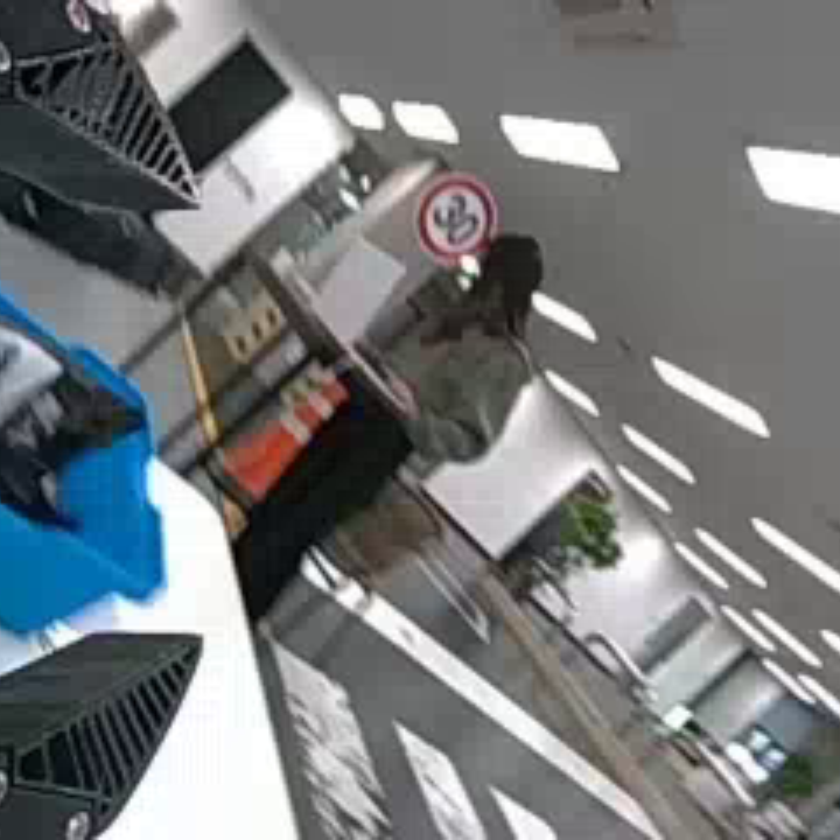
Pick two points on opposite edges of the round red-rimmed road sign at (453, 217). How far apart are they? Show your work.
Actual size: about 44.3 cm
Edge pixels: (418, 236), (493, 198)
Size in pixels = sqrt((493 - 418)^2 + (236 - 198)^2) = 84 px
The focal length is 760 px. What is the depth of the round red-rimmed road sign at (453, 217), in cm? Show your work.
Distance from the camera = focal length * actual size / size in pixels = 760 * 44.3 / 84 = 400.8 cm
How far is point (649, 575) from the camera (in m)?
7.344
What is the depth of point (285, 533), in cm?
204.0
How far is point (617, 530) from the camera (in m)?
7.446
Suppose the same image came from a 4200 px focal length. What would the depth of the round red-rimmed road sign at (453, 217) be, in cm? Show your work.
Distance from the camera = focal length * actual size / size in pixels = 4200 * 44.3 / 84 = 2215.0 cm
